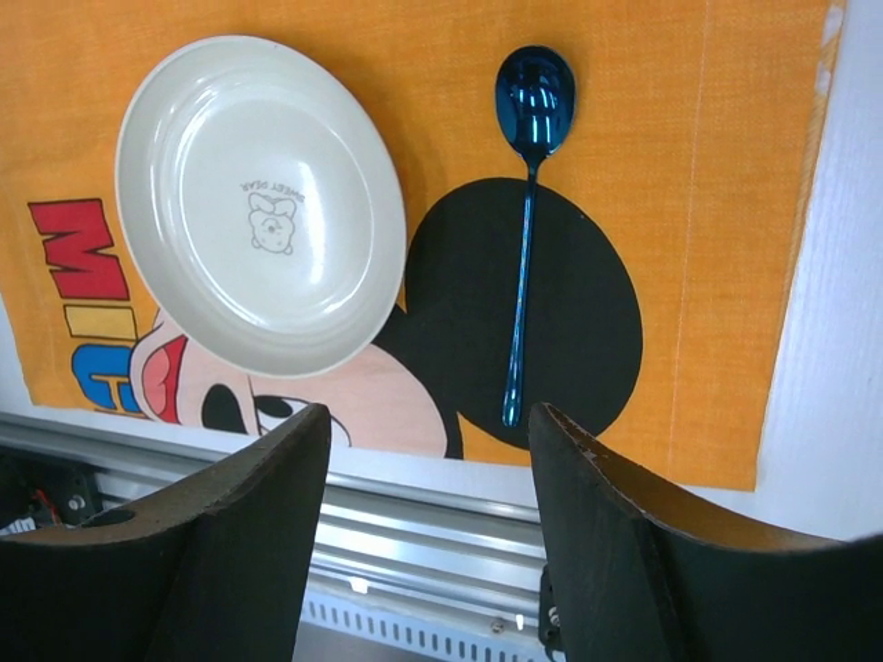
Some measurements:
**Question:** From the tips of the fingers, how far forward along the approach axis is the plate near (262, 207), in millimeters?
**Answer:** 197 millimetres

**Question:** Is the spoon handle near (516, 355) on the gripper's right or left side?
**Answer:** right

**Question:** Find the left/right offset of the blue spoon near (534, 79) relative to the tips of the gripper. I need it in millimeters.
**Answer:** 46 millimetres to the right

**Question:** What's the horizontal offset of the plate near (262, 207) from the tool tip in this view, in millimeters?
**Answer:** 107 millimetres to the left

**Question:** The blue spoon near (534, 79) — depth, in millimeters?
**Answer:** 242 millimetres

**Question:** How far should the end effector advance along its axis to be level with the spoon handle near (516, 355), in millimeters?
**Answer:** 114 millimetres

